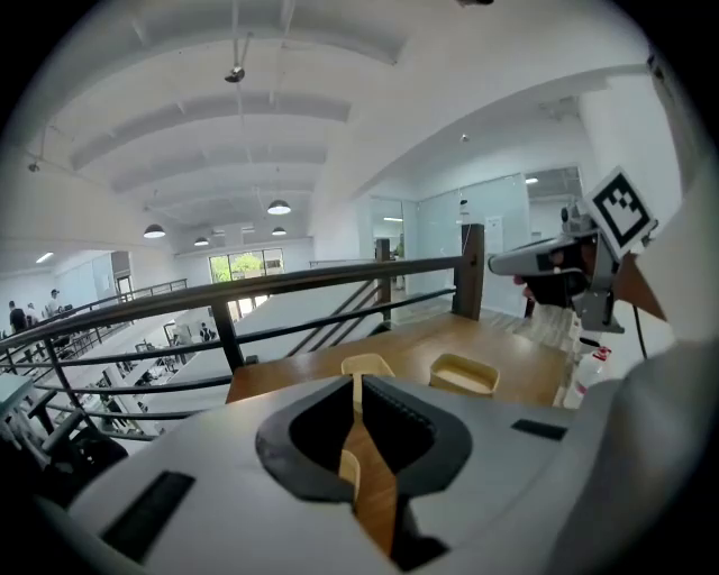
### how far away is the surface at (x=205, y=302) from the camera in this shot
around 49.4 cm

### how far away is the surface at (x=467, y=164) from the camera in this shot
around 254.4 cm

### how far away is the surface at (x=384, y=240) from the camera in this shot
around 248.4 cm

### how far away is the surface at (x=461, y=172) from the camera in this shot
around 273.7 cm

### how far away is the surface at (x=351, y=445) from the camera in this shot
around 24.6 cm

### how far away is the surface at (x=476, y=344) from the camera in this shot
around 52.6 cm

